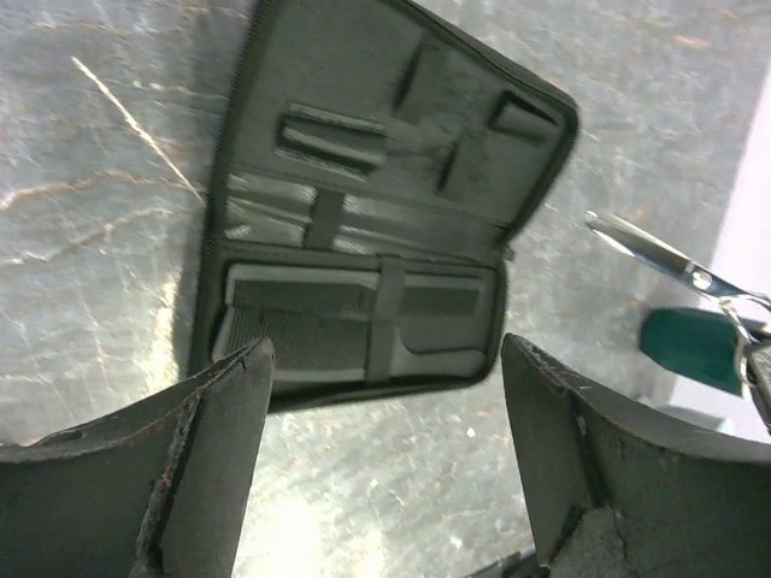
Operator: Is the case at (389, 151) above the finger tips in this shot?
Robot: yes
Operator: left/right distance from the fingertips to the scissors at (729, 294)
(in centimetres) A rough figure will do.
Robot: right 18 cm
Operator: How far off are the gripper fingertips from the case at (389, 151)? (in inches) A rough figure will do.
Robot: approximately 5 in
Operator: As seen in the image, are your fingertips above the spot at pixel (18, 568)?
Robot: yes
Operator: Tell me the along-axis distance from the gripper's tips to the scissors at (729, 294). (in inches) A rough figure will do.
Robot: approximately 3 in
